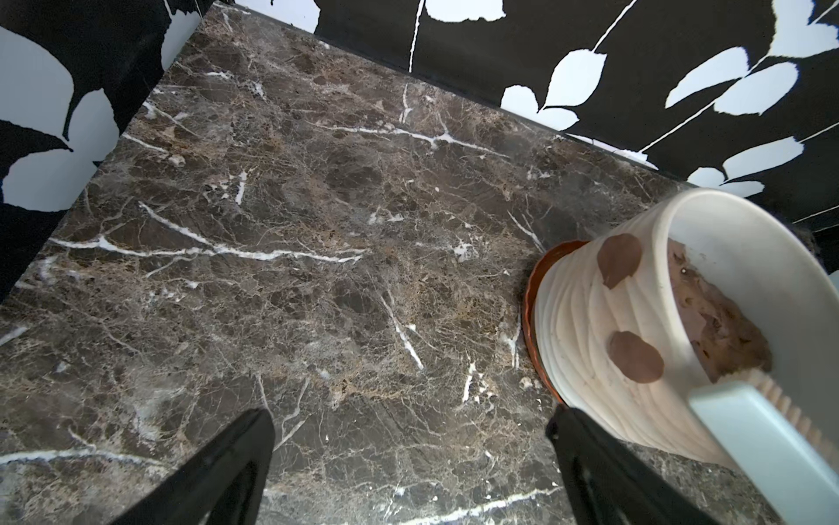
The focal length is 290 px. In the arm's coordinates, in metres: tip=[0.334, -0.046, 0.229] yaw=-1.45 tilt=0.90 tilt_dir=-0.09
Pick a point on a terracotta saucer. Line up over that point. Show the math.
Terracotta saucer: at (535, 281)
Where the gripper would land: (356, 399)
Gap right in the picture: about 0.203 m
Gap up in the picture: about 0.120 m
Picture right, in the arm's axes = (cos(yaw), sin(yaw)) = (cos(-1.45), sin(-1.45)) = (0.121, -0.993)
Picture up, in the arm's axes = (-sin(yaw), cos(yaw)) = (0.993, 0.121)
Move = gap right * picture right + gap up * picture up = 0.203 * (0.121, -0.993) + 0.120 * (0.993, 0.121) = (0.144, -0.187) m
New position = tip + move = (0.334, -0.046) + (0.144, -0.187) = (0.478, -0.233) m
Distance to move = sqrt(0.144^2 + (-0.187)^2) = 0.236 m
Already lined up (within 0.02 m)? 0.236 >= 0.02, so no
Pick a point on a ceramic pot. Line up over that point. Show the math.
Ceramic pot: at (586, 345)
Where the gripper would land: (356, 399)
Gap right in the picture: about 0.184 m
Gap up in the picture: about 0.041 m
Picture right, in the arm's axes = (cos(yaw), sin(yaw)) = (cos(-1.45), sin(-1.45)) = (0.121, -0.993)
Picture up, in the arm's axes = (-sin(yaw), cos(yaw)) = (0.993, 0.121)
Move = gap right * picture right + gap up * picture up = 0.184 * (0.121, -0.993) + 0.041 * (0.993, 0.121) = (0.063, -0.178) m
New position = tip + move = (0.334, -0.046) + (0.063, -0.178) = (0.397, -0.224) m
Distance to move = sqrt(0.063^2 + (-0.178)^2) = 0.189 m
Already lined up (within 0.02 m)? 0.189 >= 0.02, so no
